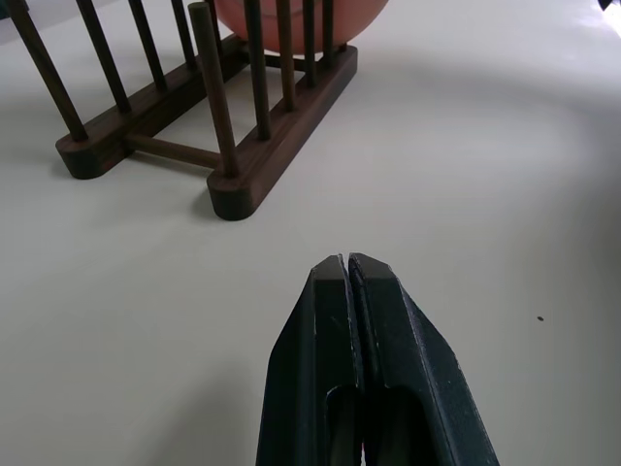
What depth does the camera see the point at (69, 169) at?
Estimated at 22.0 cm.

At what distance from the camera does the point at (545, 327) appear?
Its depth is about 14.8 cm.

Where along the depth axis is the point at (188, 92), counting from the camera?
The point at (188, 92) sits about 28.0 cm away.

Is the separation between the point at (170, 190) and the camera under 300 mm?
Yes.

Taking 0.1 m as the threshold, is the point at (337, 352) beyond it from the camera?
No.

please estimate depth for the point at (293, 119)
It's about 23.1 cm away.

